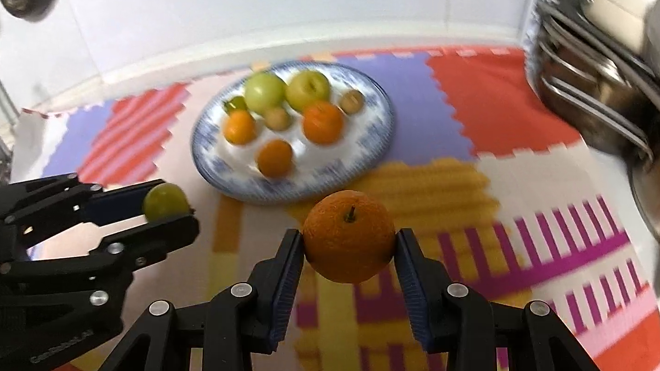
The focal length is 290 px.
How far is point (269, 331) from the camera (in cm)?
6.6
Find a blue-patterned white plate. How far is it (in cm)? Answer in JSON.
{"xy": [322, 169], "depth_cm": 25.1}
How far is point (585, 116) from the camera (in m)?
0.248
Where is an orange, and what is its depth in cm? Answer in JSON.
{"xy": [348, 230], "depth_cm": 10.8}
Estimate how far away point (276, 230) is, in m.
0.221
